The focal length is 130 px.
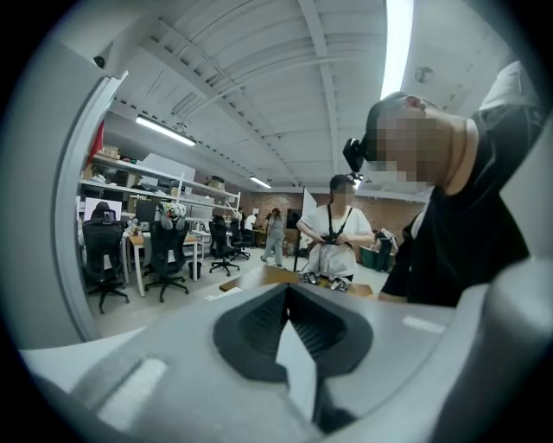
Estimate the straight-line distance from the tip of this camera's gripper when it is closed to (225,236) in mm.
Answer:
2526

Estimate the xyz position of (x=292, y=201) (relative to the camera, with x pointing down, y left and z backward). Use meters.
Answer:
(-0.706, -0.440, -4.979)

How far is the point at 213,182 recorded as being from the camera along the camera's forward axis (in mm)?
3173

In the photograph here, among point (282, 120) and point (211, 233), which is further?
point (211, 233)

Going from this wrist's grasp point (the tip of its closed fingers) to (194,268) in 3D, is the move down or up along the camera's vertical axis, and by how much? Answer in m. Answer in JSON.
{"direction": "down", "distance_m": 0.729}

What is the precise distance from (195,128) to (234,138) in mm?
832

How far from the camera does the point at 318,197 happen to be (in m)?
4.713

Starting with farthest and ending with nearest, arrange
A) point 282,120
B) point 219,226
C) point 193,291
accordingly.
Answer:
point 219,226 → point 282,120 → point 193,291

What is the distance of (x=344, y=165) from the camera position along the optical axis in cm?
306.9

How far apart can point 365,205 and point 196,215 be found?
19.275ft

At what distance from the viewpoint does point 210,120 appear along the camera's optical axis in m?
1.856

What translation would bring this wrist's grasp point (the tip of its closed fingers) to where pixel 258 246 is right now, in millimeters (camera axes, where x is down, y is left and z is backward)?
(1034, 914, -5104)

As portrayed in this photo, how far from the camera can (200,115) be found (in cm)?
169.1

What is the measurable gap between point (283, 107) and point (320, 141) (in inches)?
40.26

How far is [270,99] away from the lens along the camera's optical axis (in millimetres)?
1430

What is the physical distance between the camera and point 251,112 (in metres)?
1.704

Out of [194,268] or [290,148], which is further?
[290,148]

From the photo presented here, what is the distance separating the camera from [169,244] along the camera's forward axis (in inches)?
50.08

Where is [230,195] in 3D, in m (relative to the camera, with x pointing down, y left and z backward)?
(-0.698, 1.504, -3.695)

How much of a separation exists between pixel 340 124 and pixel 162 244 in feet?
9.845

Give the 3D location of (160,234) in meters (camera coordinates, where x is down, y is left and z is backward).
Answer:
(0.163, 1.350, -1.152)

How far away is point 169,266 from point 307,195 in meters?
2.035

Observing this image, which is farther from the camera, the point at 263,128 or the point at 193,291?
the point at 263,128

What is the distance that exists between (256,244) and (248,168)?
294.4 centimetres

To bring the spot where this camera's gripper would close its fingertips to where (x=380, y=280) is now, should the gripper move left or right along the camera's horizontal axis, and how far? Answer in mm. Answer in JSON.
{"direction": "right", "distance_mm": 2407}

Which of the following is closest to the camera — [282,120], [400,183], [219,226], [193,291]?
[193,291]

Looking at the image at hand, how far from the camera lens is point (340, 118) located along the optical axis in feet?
5.216
